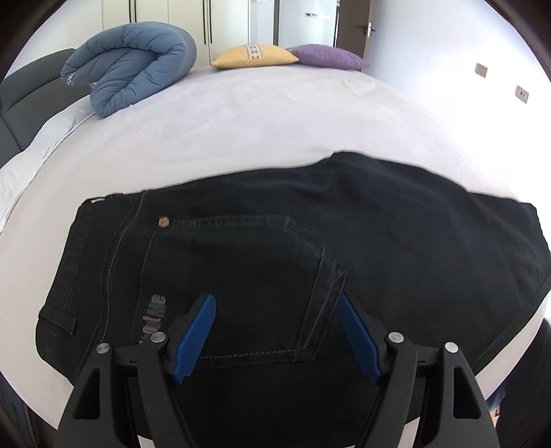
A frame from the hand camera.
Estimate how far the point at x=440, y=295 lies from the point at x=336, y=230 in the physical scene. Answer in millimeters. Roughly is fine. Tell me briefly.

Somewhere around 97 millimeters.

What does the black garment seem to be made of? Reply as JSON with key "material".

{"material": "denim"}

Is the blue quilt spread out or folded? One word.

Folded

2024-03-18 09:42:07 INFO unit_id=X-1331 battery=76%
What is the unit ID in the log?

The unit ID is X-1331.

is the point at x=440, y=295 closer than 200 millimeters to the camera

yep

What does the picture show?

A gripper with blue fingertips is in front of a pair of black pants on a white bed, with cushions and a blue quilt at the back.

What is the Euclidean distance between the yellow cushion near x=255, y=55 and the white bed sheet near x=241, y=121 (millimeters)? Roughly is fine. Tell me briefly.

Straight line: 630 millimeters.

